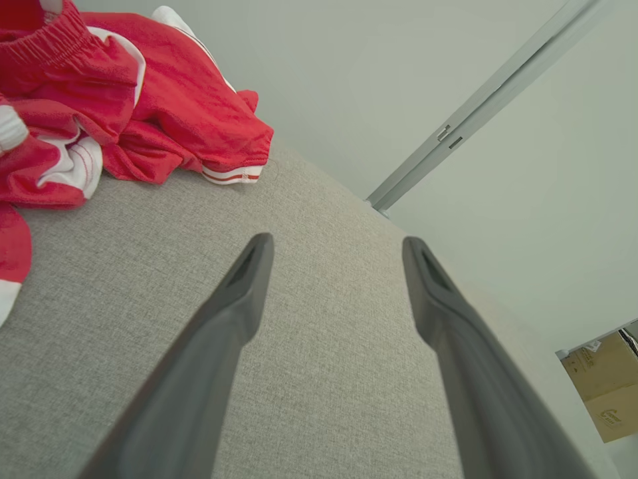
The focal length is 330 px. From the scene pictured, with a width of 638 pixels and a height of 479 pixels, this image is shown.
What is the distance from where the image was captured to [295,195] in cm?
35.0

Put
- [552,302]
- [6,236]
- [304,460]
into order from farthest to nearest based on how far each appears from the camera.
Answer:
[552,302], [304,460], [6,236]

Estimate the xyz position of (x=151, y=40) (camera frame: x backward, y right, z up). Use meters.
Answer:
(-0.235, -0.125, 0.148)

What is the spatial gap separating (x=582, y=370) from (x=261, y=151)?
138.1 cm

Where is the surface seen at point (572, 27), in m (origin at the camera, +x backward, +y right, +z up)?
(-0.546, 0.462, 0.386)

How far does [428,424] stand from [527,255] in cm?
78.8

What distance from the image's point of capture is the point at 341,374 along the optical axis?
241 millimetres

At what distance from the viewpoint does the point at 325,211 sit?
372 mm

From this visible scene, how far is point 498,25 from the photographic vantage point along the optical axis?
1.805ft

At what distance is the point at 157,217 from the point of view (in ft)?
0.732

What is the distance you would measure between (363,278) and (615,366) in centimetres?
121.7

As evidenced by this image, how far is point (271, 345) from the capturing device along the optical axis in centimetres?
22.0

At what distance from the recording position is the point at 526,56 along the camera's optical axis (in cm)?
58.2

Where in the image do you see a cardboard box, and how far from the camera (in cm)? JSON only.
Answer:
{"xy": [620, 386], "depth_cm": 98.2}

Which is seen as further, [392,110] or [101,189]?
[392,110]

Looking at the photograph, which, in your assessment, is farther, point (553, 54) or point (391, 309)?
point (553, 54)

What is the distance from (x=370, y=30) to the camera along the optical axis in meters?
0.566

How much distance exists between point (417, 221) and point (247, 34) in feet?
1.861
